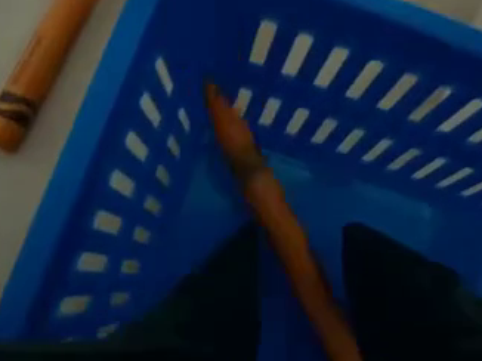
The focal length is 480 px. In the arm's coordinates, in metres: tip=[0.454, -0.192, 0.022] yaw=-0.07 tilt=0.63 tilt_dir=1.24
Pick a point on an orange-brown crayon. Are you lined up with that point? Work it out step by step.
Orange-brown crayon: pixel (284, 243)
Where the gripper would land if lowered straight down: (302, 251)
Offset right in the image: about -0.004 m
Offset up in the image: about 0.002 m
Image right, in the arm's axes = (cos(yaw), sin(yaw)) = (cos(-0.07), sin(-0.07)) = (0.998, -0.070)
Image up, in the arm's axes = (-sin(yaw), cos(yaw)) = (0.070, 0.998)
Move = offset right * image right + offset up * image up = -0.004 * (0.998, -0.070) + 0.002 * (0.070, 0.998) = (-0.004, 0.002) m
New position = tip + move = (0.454, -0.192) + (-0.004, 0.002) = (0.450, -0.190) m
Distance to move = sqrt((-0.004)^2 + 0.002^2) = 0.004 m
Lined up (within 0.02 m)? 0.004 < 0.02, so yes
